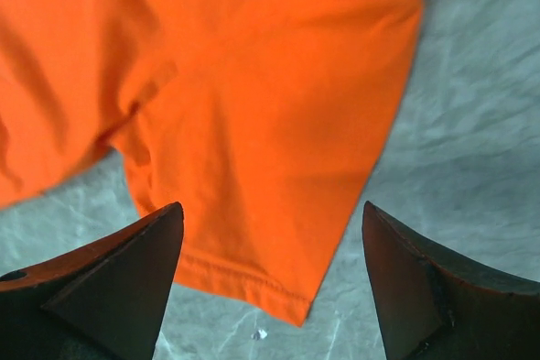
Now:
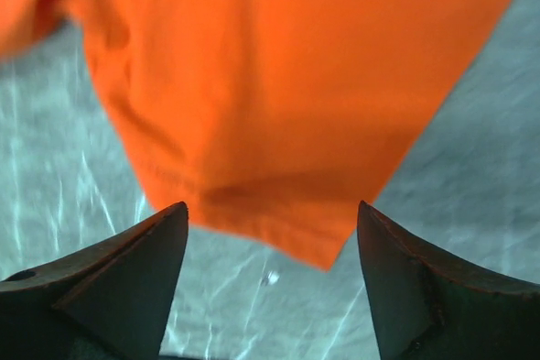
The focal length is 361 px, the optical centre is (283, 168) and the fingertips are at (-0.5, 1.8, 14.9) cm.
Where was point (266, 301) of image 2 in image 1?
[260, 356]
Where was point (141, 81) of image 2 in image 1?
[157, 187]
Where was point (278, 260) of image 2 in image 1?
[265, 318]
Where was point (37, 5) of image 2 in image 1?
[97, 142]
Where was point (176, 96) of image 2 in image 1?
[180, 196]
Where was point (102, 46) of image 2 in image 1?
[134, 164]
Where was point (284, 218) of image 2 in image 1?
[262, 280]
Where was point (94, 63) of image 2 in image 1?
[130, 175]
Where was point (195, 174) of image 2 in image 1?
[193, 250]
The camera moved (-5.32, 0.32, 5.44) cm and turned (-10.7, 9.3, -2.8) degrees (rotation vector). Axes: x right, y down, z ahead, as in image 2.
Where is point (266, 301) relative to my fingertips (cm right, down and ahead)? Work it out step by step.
Match in image 1: (260, 356)
Lens distortion: small
Without the rotation = (260, 356) rotated by (10.7, -9.3, 2.8) degrees = (197, 278)
Disparity in x = 197 - 266 = -69 px
Pixels from centre = 197 - 283 = -86 px
Depth = (focal length * move right - pixels from centre * move ahead) / disparity = (361 * (-5.32) - (-86) * 5.44) / (-69) = (-1920.52 - (-467.84)) / (-69) = -1452.68 / (-69) = 21.1 cm
Right of the camera = (x - centre x) * depth / focal length = (266 - 283) * 21.1 / 361 = -1.0 cm
Down from the camera = (y - centre y) * depth / focal length = (301 - 168) * 21.1 / 361 = 7.8 cm
From the fingertips = (right, down, depth) - fingertips = (-1.0, 7.8, 21.1) - (-0.5, 1.8, 14.9) = (-0.5, 6.0, 6.2) cm
Is that point where the fingertips would close? no
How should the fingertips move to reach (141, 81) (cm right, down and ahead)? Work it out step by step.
Match in image 1: (157, 187)
Lens distortion: small
Without the rotation = (157, 187) rotated by (10.7, -9.3, 2.8) degrees = (86, 110)
Disparity in x = 86 - 141 = -55 px
Pixels from centre = 86 - 283 = -197 px
Depth = (focal length * move right - pixels from centre * move ahead) / disparity = (361 * (-5.32) - (-197) * 5.44) / (-55) = (-1920.52 - (-1071.68)) / (-55) = -848.84 / (-55) = 15.4 cm
Right of the camera = (x - centre x) * depth / focal length = (141 - 283) * 15.4 / 361 = -6.1 cm
Down from the camera = (y - centre y) * depth / focal length = (81 - 168) * 15.4 / 361 = -3.7 cm
From the fingertips = (right, down, depth) - fingertips = (-6.1, -3.7, 15.4) - (-0.5, 1.8, 14.9) = (-5.6, -5.5, 0.5) cm
Is that point where the fingertips would close? no
